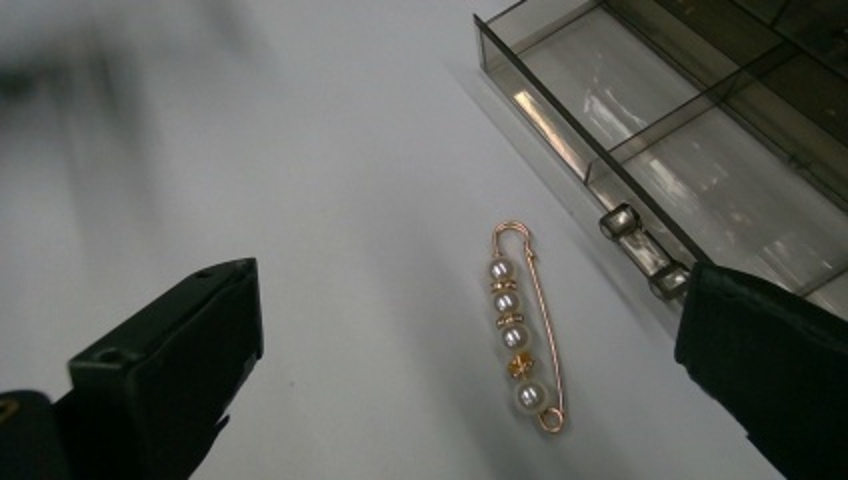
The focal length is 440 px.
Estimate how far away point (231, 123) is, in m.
0.225
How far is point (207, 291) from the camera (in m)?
0.064
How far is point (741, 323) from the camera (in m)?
0.074
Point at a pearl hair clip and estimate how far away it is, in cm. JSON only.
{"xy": [531, 395], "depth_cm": 14.1}
